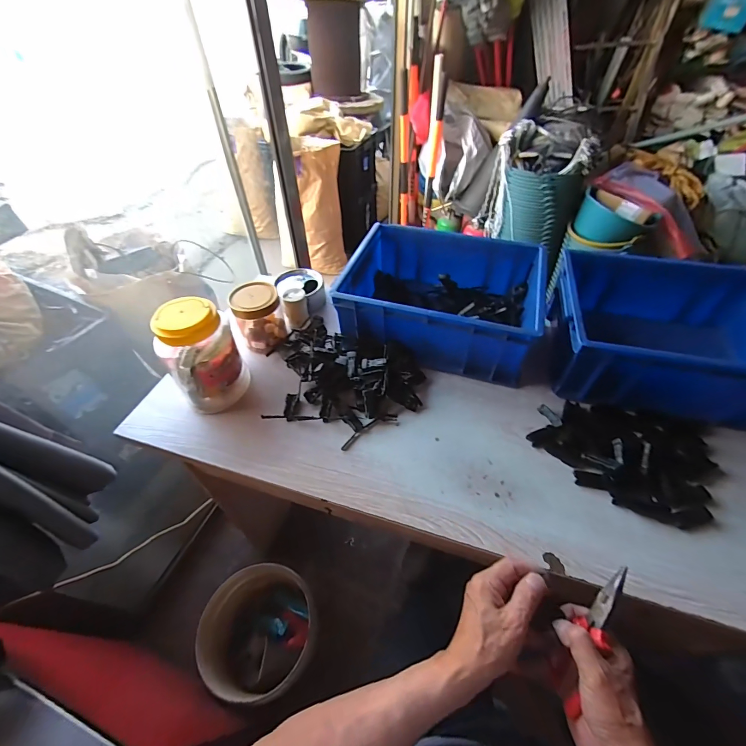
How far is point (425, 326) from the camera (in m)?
0.61
